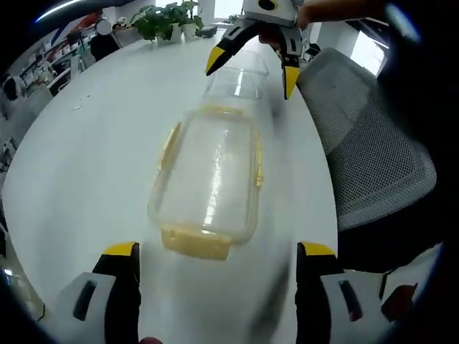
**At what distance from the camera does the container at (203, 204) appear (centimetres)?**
Roughly 15.4 centimetres from the viewpoint.

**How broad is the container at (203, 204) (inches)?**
Something like 4.7 inches.

